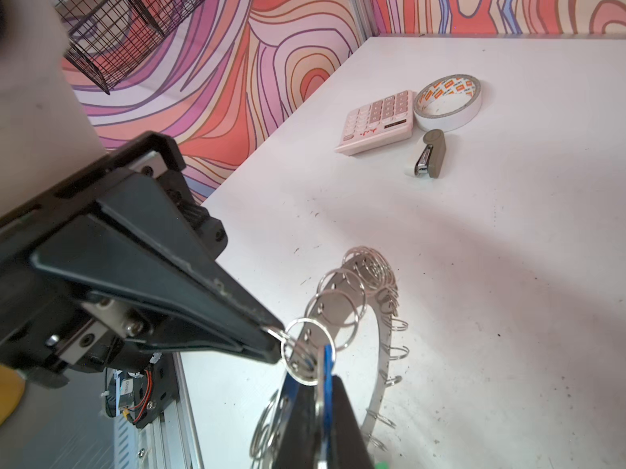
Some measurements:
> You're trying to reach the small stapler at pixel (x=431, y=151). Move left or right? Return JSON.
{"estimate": "right"}
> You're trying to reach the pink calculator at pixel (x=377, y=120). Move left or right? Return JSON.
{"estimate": "right"}
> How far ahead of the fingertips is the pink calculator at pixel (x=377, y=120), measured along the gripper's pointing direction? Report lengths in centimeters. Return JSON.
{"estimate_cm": 41.5}
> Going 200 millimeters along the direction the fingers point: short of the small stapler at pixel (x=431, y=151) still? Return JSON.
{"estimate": true}
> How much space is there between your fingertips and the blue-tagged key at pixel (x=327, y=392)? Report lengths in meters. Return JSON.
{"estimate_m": 0.015}
